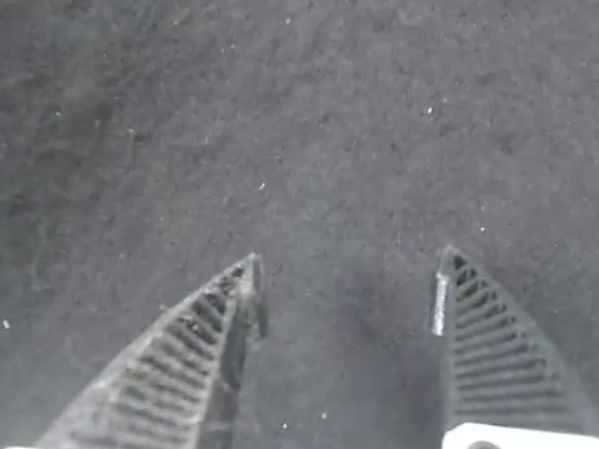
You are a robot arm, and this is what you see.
1. I need the actual distance from the spot at pixel [536, 157] to the spot at pixel [412, 448], not the on-screen one.
9.1 centimetres.
2. Please report the distance between the lens and the spot at pixel [339, 440].
16.2 centimetres.
3. What's the distance to the spot at pixel [354, 399] from the camera position?
16.2 centimetres.
4. depth from camera for the spot at pixel [315, 380]
16.2 centimetres.
5. Quick one: depth of the spot at pixel [412, 448]?
16.2 centimetres.
6. Estimate the camera's range to the spot at pixel [536, 157].
16.6 centimetres.
7. Distance of the spot at pixel [4, 156] from the lens?
16.3 centimetres.
